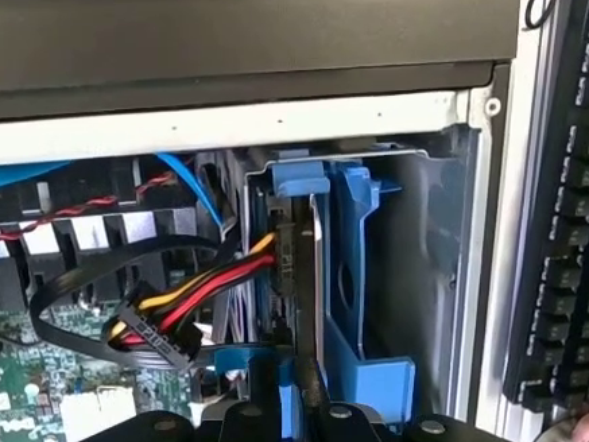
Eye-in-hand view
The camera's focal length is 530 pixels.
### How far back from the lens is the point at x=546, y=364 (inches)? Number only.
14.9

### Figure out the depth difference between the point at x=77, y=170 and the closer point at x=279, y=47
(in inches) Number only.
2.5

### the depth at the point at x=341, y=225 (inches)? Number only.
8.6

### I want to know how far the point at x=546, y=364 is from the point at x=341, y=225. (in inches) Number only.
9.6

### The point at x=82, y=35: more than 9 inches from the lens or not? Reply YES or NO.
NO

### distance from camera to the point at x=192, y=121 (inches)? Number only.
5.5

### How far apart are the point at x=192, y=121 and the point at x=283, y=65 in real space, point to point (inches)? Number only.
1.1

